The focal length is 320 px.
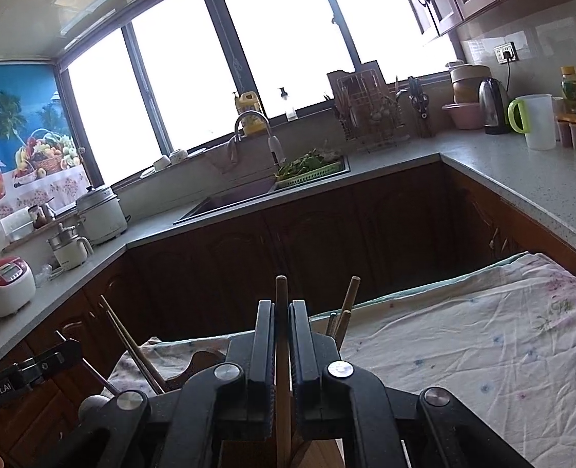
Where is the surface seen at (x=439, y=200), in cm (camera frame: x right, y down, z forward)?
(56.7, -12.1, 108.6)

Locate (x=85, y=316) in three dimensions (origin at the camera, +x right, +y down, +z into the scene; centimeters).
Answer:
(-80.2, 33.6, 104.1)

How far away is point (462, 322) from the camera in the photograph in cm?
36.6

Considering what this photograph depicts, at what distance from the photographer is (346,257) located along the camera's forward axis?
124.4cm

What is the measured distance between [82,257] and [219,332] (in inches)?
30.41

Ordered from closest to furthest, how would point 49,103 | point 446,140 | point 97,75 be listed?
point 446,140, point 49,103, point 97,75

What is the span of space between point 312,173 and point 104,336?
1.101 metres

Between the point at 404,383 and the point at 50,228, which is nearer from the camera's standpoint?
the point at 404,383

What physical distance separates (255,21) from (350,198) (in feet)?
4.270

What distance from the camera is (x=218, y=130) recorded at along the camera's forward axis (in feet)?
6.154

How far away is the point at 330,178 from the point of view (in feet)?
3.827

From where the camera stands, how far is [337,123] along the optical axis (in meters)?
1.531

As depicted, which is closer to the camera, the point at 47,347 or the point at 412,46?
the point at 47,347

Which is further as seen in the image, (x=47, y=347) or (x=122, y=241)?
(x=122, y=241)

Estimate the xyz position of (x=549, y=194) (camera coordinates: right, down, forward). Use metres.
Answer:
(0.519, -0.074, 0.462)

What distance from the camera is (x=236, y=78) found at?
1715 mm

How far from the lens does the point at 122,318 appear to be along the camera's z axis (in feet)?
4.057

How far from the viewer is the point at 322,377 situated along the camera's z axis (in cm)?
7.9

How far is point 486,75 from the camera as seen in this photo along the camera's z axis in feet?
3.553

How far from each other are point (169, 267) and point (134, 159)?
3.513 ft

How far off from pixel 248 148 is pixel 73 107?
1.500m

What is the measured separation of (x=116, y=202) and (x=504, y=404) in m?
1.931

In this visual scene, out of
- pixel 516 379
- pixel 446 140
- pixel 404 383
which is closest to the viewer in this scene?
pixel 516 379
